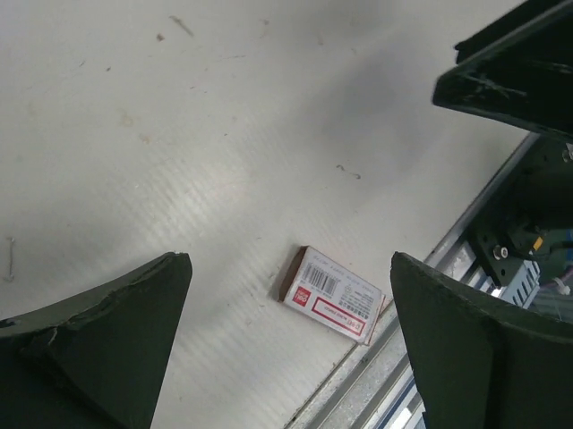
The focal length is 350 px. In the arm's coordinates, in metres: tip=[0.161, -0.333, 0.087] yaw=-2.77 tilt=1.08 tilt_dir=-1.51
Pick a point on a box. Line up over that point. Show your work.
Box: pixel (320, 290)
Spot straight below the gripper: (232, 260)
Gap right in the picture ~ 0.053 m
Gap up in the picture ~ -0.018 m
Picture right, in the arm's axes = (cos(yaw), sin(yaw)) = (cos(-2.77), sin(-2.77)) = (-0.932, -0.363)
Picture up, in the arm's axes = (-sin(yaw), cos(yaw)) = (0.363, -0.932)
Move = gap right * picture right + gap up * picture up = 0.053 * (-0.932, -0.363) + (-0.018) * (0.363, -0.932) = (-0.056, -0.002) m
Goal = tip + move = (0.161, -0.333) + (-0.056, -0.002) = (0.105, -0.335) m
Length of the move = sqrt((-0.056)**2 + (-0.002)**2) = 0.056 m
Already lined up (within 0.02 m)? 0.056 >= 0.02, so no
